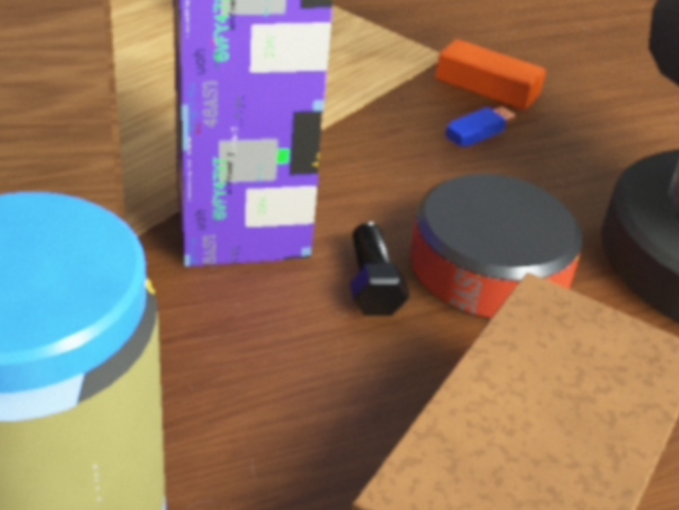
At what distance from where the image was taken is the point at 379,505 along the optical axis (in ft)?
1.077

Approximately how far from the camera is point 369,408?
1.450 feet

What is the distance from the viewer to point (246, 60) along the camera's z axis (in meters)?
0.428

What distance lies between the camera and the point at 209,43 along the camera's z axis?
41.8 cm

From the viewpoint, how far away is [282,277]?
19.80 inches

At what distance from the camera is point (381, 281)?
0.471 metres

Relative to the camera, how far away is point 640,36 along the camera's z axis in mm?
746

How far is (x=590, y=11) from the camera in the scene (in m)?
0.773

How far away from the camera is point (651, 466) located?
351 millimetres
